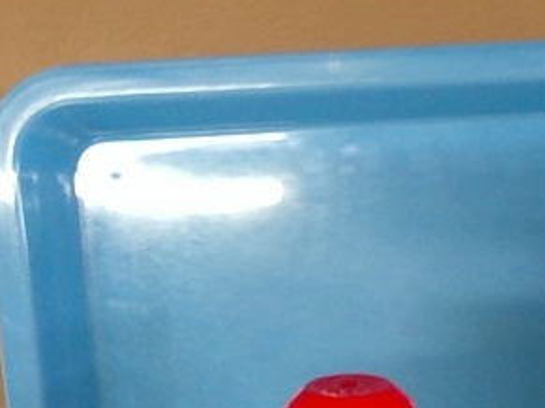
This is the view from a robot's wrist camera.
Depth reading at the point at (341, 313) in m?

Roughly 0.289 m.

Say the depth of the point at (135, 242). Report lengths in m.

It's 0.299 m away.

Say the depth of the point at (306, 49). Report lengths in m.

The point at (306, 49) sits about 0.288 m away.

camera to the point at (30, 332) distance pls
Report lengths in m.

Estimated at 0.280 m.

